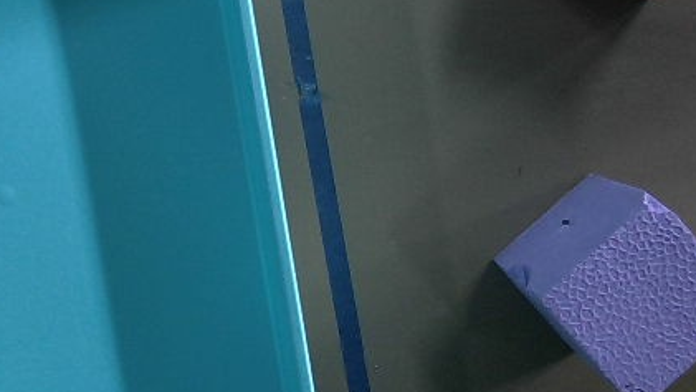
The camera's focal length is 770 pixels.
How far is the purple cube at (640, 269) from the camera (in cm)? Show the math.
Actual size ≈ 6.4 cm
Opposite edges: (563, 340), (688, 227)
Apparent size = √((688 − 563)² + (340 − 227)²) = 169 px
Depth = focal length × actual size ÷ apparent size = 770 × 6.4 ÷ 169 = 29.2 cm
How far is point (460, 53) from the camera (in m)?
0.35
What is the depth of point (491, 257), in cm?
35.3
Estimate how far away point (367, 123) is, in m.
0.35
